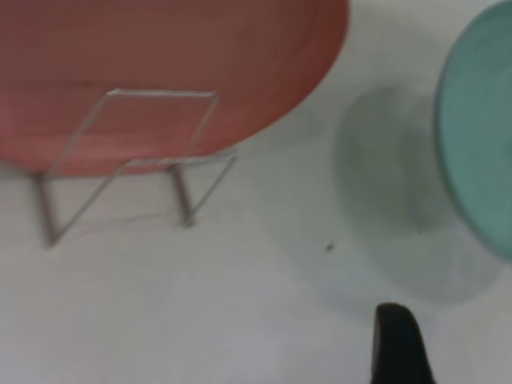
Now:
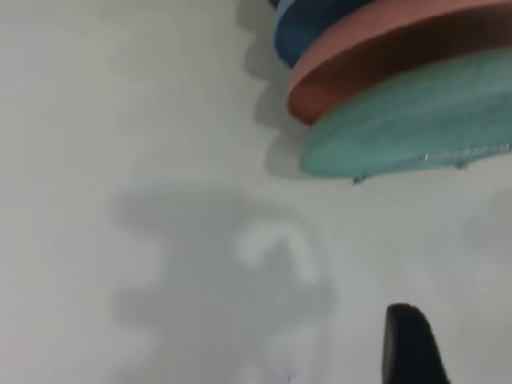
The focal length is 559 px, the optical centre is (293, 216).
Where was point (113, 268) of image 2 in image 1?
out of view
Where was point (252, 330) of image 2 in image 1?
[20, 295]
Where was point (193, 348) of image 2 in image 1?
out of view
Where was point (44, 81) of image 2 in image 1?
out of view
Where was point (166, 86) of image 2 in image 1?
out of view
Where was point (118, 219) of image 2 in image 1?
out of view
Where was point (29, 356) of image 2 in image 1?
out of view
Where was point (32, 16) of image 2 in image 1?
out of view
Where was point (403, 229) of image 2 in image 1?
[236, 182]
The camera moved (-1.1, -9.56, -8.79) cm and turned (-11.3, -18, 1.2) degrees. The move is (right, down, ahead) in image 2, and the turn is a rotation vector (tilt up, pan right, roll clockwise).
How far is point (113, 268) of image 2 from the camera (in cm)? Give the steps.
Match in image 1: out of view, so can't triangulate
Depth ≈ 37.6 cm
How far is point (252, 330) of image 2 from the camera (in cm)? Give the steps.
Match in image 1: (20, 295)
Lens distortion: small
Without the rotation = (20, 295) rotated by (11.3, 18, -1.2) degrees = (216, 185)
Disparity in y = 185 - 330 = -145 px
Pixels from centre = 185 - 216 = -31 px
Depth = (focal length * move down - pixels from centre * move ahead) / disparity = (559 * (-9.56) - (-31) * (-8.79)) / (-145) = (-5344.04 - 272.49) / (-145) = -5616.53 / (-145) = 38.7 cm
